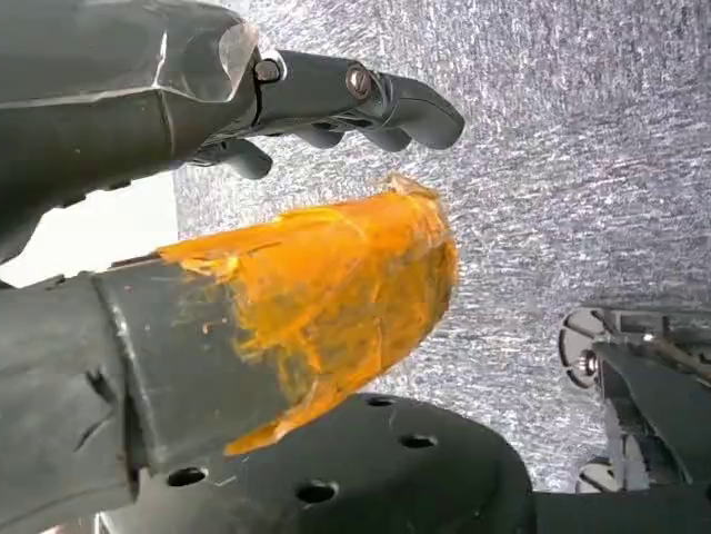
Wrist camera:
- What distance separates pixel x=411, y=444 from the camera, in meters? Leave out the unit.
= 0.120
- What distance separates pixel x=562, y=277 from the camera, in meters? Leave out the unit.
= 0.567
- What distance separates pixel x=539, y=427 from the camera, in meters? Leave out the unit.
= 0.610
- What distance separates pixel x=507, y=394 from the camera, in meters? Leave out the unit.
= 0.636
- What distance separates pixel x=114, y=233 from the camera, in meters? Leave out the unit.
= 1.108
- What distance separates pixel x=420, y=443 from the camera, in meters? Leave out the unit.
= 0.120
